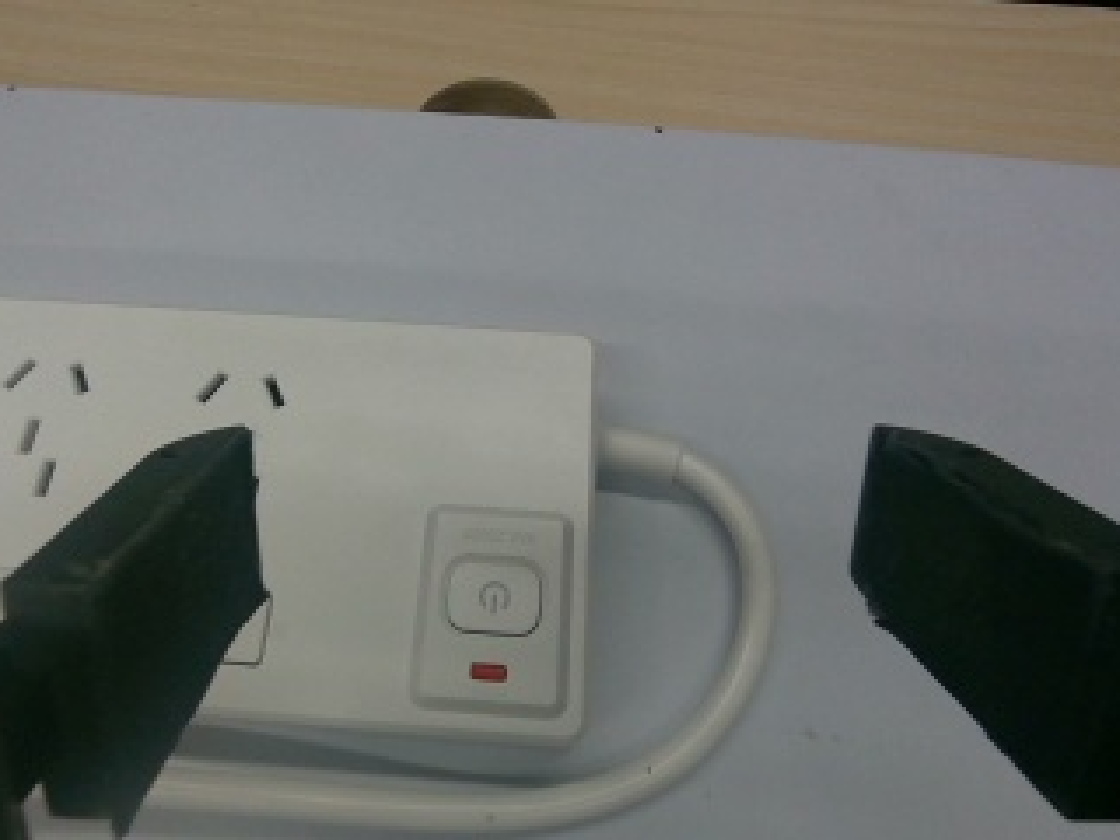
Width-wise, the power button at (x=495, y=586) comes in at 0.017 m.
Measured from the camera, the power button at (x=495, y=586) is 0.147 m away.
